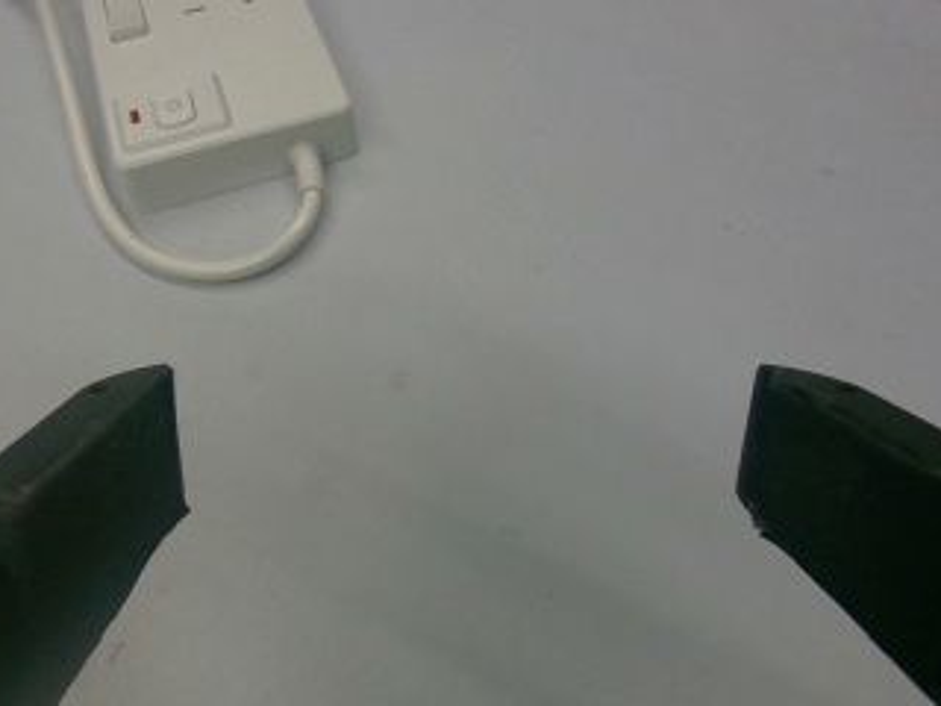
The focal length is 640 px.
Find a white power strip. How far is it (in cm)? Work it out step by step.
Position in the image: (219, 86)
Edges: (72, 141), (354, 141)
Span in the image = 354 - 72 = 282 px
Real span ~ 10.6 cm
Depth = focal length * real span / span in the image = 640 * 10.6 / 282 = 24.1 cm
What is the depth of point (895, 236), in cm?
23.3
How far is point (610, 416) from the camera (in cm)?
20.2
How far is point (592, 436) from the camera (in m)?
0.200
